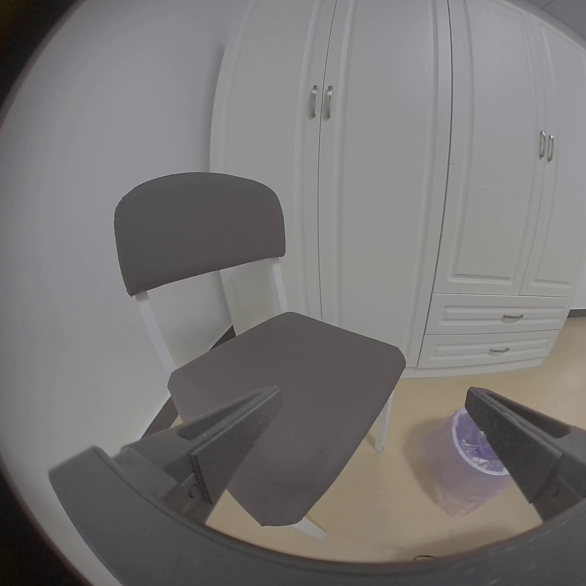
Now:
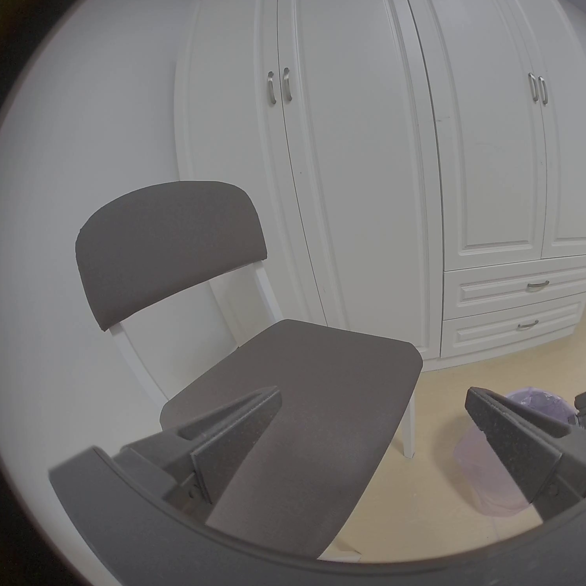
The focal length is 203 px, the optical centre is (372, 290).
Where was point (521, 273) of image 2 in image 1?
[499, 304]
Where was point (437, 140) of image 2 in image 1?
[447, 180]
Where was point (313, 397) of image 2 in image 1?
[318, 378]
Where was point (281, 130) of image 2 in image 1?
[315, 144]
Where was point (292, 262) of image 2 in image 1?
[302, 262]
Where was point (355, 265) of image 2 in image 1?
[357, 275]
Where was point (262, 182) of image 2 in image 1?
[289, 187]
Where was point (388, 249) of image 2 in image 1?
[388, 266]
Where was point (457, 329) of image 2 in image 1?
[436, 344]
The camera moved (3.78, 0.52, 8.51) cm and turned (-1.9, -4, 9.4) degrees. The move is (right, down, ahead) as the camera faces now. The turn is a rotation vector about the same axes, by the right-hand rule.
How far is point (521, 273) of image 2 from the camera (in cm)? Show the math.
Match in image 1: (499, 304)
Lens distortion: too large to triangulate
Depth by eye ≈ 62.9 cm
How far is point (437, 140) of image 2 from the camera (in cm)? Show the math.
Match in image 1: (447, 180)
Lens distortion: too large to triangulate
Depth by eye ≈ 45.8 cm
